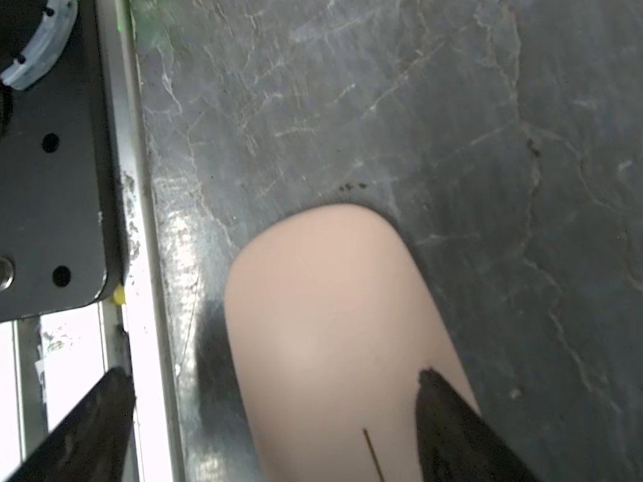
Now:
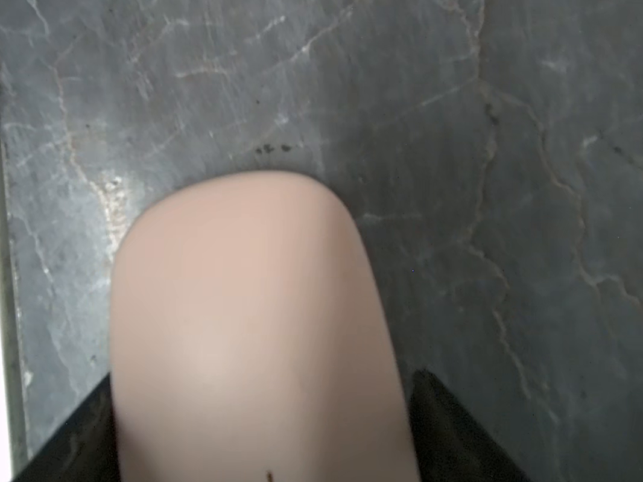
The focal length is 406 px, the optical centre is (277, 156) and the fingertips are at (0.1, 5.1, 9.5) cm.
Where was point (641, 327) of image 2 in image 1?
out of view
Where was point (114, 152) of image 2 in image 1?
[232, 196]
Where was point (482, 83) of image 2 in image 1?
[523, 123]
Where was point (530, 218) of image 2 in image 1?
[576, 233]
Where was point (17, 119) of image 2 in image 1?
[162, 175]
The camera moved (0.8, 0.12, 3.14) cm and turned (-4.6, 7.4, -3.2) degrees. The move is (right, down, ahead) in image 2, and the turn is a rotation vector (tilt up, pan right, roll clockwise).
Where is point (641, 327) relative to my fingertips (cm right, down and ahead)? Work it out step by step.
Same point in image 1: out of view, so can't triangulate
Depth by eye ≈ 10.4 cm
Right of the camera ≈ 9.4 cm
Down from the camera ≈ 4.1 cm
From the fingertips = (right, down, depth) − fingertips = (9.4, 4.1, 10.4) − (0.1, 5.1, 9.5) = (9.3, -1.0, 0.9) cm
Between the fingers? no
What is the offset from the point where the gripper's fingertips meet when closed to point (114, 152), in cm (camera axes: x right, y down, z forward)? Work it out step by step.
Same point in image 1: (232, 196)
Lens distortion: small
With the camera's turn undone = (232, 196) rotated by (4.6, -7.4, 3.2) degrees = (177, 160)
Disparity in x = 177 − 114 = 63 px
Pixels from centre = 177 − 277 = -100 px
Depth = (focal length × move right − pixels from centre × move ahead) / disparity = (406 × 0.8 − (-100) × 3.14) / 63 = (324.8 − (-314)) / 63 = 638.8 / 63 = 10.1 cm
Right of the camera = (x − centre x) × depth / focal length = (114 − 277) × 10.1 / 406 = -4.1 cm
Down from the camera = (y − centre y) × depth / focal length = (152 − 156) × 10.1 / 406 = -0.1 cm
From the fingertips = (right, down, depth) − fingertips = (-4.1, -0.1, 10.1) − (0.1, 5.1, 9.5) = (-4.2, -5.2, 0.6) cm
Between the fingers? no
